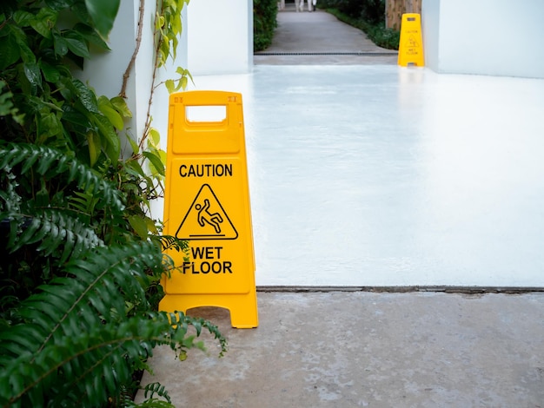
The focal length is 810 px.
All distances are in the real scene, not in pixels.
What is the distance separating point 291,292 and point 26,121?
1219mm

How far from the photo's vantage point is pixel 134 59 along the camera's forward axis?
2955 millimetres

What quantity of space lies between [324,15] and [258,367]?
82.6 ft

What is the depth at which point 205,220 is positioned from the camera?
2.88 m

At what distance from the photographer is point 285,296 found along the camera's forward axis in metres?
3.13

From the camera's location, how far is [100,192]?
220 cm

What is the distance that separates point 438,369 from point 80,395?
124cm

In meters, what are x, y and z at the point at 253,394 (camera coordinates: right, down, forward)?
(-0.05, 0.55, 2.35)

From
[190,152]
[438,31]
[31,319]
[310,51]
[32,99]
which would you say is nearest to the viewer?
[31,319]

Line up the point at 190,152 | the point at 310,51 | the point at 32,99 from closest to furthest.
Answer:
the point at 32,99 < the point at 190,152 < the point at 310,51

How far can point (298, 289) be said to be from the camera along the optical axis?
3193 millimetres

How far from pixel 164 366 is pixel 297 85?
7472mm

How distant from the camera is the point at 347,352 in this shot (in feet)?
8.61

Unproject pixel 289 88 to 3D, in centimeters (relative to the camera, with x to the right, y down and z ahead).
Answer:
(21, -135, 948)

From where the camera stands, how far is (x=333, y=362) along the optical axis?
8.38ft

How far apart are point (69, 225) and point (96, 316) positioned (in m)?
0.49

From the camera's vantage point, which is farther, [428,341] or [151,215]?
[151,215]

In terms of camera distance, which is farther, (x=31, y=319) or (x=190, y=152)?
(x=190, y=152)

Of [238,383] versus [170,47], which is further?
[170,47]

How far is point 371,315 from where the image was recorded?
9.61ft

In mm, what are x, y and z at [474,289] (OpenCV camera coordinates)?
(792, 334, 3170)

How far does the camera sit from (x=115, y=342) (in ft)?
4.85

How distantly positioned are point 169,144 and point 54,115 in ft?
1.67
